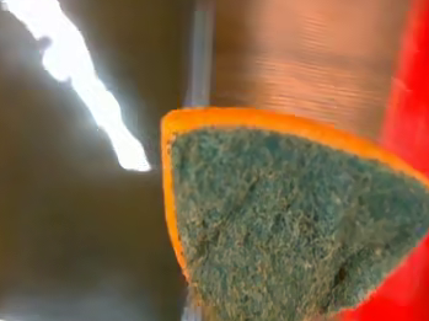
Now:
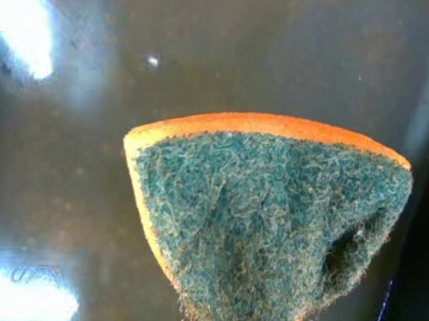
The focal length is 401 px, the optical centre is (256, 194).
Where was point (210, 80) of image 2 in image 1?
[52, 137]
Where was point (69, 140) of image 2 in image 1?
out of view
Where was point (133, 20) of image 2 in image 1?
[4, 114]
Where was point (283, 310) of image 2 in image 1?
moved
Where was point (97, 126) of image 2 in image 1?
out of view
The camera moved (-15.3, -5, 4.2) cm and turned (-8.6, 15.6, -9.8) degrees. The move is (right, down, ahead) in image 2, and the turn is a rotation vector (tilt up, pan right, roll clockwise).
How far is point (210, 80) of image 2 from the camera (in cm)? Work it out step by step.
Same point in image 1: (52, 137)
Lens distortion: small
Corrected for the turn = (52, 137) rotated by (8.6, -15.6, 9.8) degrees = (-103, 0)
Parallax in x = -103 - 210 = -313 px
Pixels from centre = -103 - 256 = -359 px
Depth = (focal length * move right - pixels from centre * move ahead) / parallax = (401 * (-15.3) - (-359) * 4.2) / (-313) = (-6135.3 - (-1507.8)) / (-313) = -4627.5 / (-313) = 14.8 cm
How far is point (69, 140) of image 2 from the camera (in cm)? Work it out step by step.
Same point in image 1: out of view, so can't triangulate
Depth by eye: about 14.3 cm
